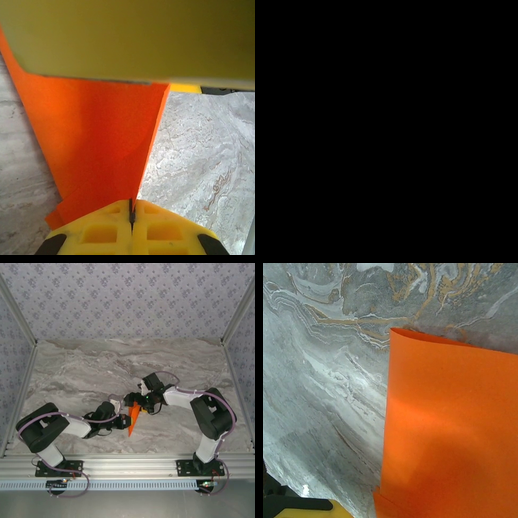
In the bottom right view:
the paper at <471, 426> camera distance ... 90 mm
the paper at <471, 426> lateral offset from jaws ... 36 mm to the right
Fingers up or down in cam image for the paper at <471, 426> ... up
